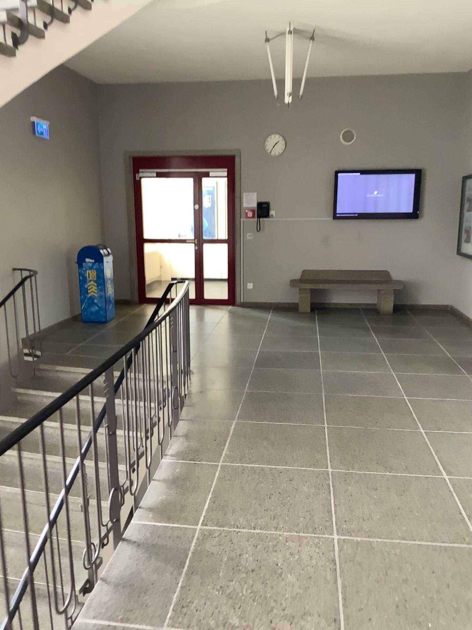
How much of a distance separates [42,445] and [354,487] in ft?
5.69

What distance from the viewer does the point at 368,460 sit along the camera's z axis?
3.34 m

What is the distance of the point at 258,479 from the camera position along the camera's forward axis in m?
3.11

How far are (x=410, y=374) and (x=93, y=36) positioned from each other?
387cm

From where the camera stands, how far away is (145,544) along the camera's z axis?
254cm

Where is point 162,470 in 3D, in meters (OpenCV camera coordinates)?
(-0.45, 1.00, 3.23)

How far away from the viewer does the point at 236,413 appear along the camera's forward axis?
409 cm

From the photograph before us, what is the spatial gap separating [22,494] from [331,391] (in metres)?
2.70

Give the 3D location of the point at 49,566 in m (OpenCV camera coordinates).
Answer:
(-0.81, 1.13, 2.30)

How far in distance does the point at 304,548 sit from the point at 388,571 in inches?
15.2

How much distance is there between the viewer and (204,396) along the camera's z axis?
445cm

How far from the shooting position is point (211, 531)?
104 inches

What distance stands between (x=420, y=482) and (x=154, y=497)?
60.7 inches

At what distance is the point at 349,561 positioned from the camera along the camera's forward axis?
2.40m

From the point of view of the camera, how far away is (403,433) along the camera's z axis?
3727 mm

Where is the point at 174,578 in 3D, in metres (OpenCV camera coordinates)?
(-0.27, 1.19, 2.31)

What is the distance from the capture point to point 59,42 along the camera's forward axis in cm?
329
